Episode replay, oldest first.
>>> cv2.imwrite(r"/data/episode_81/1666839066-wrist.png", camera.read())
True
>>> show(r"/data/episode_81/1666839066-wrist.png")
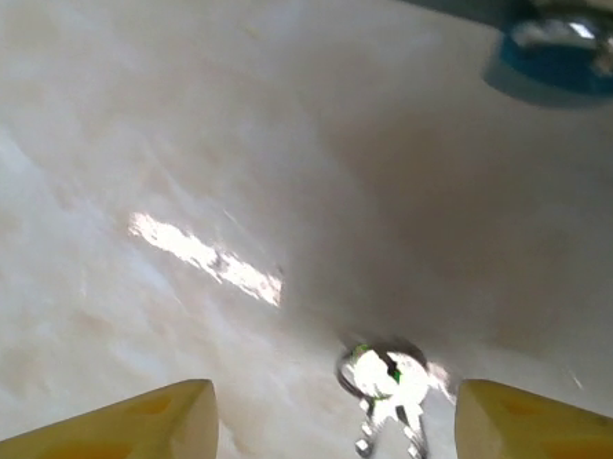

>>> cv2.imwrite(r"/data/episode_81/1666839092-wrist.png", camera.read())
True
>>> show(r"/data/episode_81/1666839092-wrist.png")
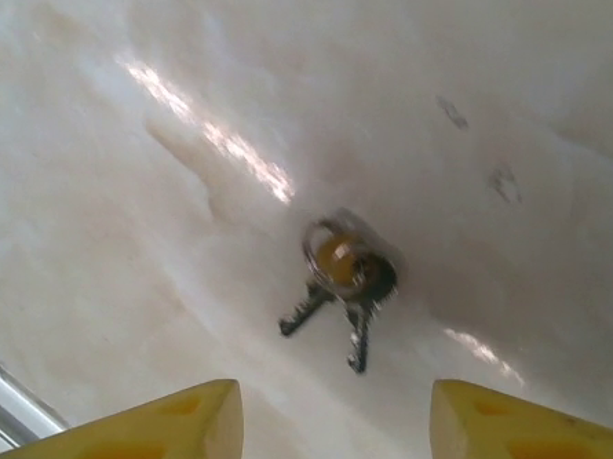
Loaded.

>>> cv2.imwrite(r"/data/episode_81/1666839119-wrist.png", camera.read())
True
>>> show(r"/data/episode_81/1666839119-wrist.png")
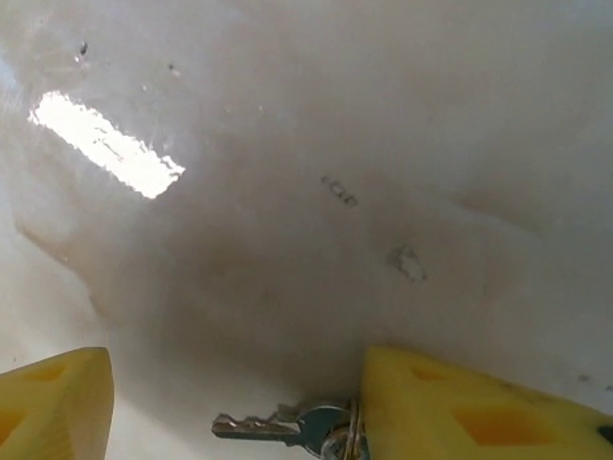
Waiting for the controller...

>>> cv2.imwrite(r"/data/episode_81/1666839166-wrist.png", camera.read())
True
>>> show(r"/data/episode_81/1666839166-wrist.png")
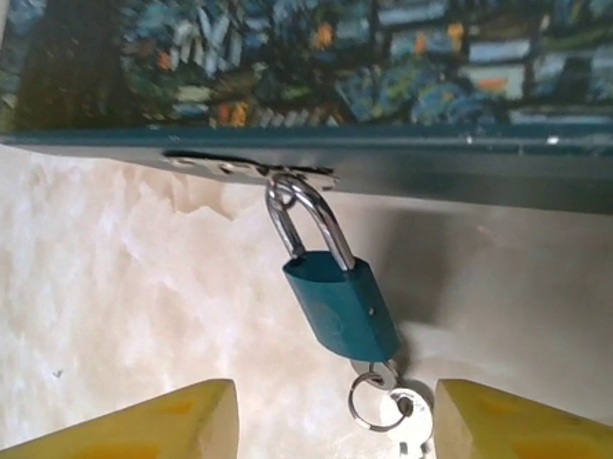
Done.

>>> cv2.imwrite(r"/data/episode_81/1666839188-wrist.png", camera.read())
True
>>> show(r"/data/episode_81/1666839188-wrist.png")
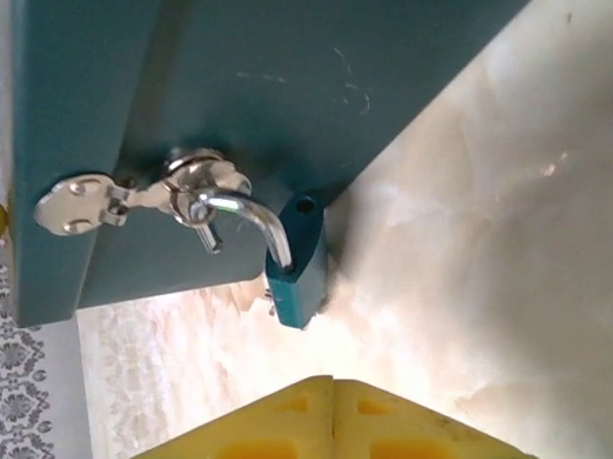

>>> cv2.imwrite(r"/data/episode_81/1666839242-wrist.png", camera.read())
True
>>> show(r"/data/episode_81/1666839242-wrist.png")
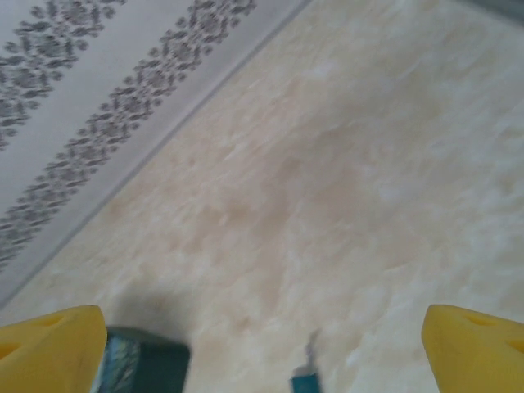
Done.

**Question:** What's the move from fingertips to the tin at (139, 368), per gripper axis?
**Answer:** 0.119 meters left, 0.210 meters down, 0.139 meters forward

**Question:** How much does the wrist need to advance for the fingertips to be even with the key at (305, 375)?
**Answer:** 0.121 meters

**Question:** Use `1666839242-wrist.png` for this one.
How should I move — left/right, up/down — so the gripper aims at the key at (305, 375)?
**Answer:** 0.039 meters right, 0.194 meters down

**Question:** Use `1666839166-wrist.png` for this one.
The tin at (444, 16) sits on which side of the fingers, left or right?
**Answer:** right

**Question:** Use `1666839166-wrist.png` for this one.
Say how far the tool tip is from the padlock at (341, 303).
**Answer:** 0.031 meters

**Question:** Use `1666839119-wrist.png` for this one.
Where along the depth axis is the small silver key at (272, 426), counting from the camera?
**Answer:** 0.101 meters

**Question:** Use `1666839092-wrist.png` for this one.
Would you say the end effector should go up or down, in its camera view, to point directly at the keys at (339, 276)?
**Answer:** up

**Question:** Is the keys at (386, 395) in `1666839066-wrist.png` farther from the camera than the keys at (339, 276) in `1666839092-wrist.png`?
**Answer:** yes

